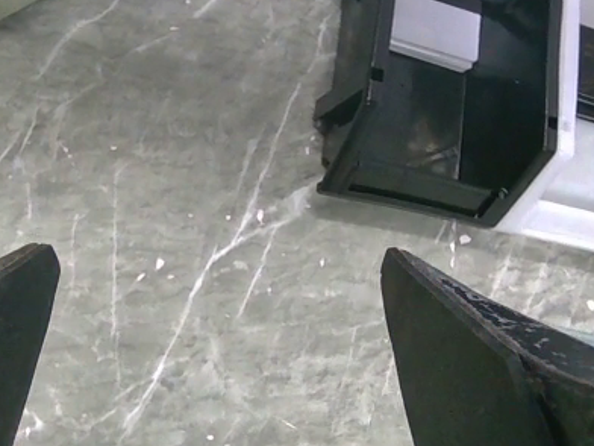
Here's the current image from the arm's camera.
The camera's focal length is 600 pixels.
Measured in 3D, the distance from the surface at 315,293 to the surface at 284,3 is 0.188 m.
Of the surface at 284,3 and the surface at 581,147, nearest the camera position is the surface at 284,3.
The z-distance from the camera to the surface at 234,79 is 0.365 m.
